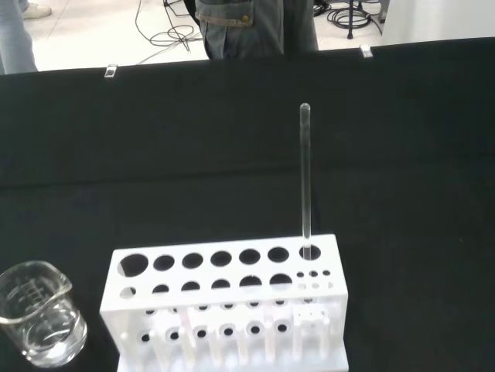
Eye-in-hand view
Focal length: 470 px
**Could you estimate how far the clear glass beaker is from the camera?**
0.440 m

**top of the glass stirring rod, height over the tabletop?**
0.245 m

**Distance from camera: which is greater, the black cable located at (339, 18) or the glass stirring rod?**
the black cable

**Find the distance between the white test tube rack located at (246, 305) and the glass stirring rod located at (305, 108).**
0.200 m

